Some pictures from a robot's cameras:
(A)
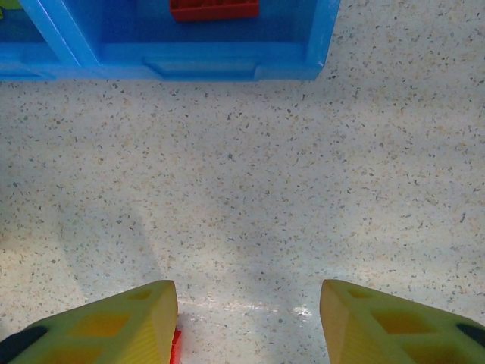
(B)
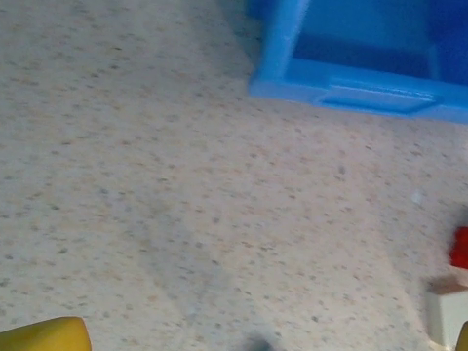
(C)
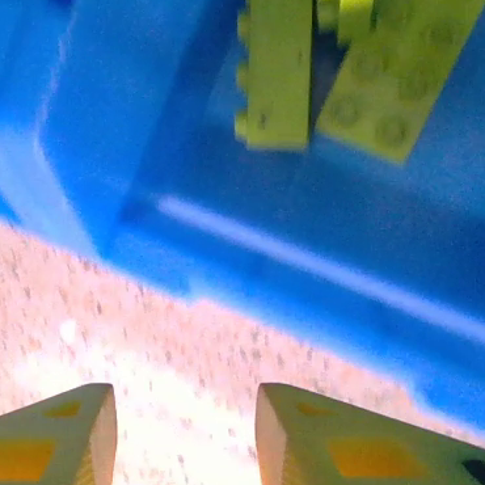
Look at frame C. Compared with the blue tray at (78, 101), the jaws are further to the right in the image.
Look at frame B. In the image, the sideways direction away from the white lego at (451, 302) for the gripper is left.
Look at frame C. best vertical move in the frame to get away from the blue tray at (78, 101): down
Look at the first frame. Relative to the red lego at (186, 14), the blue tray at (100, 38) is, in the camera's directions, 5cm left, 3cm down and 3cm back.
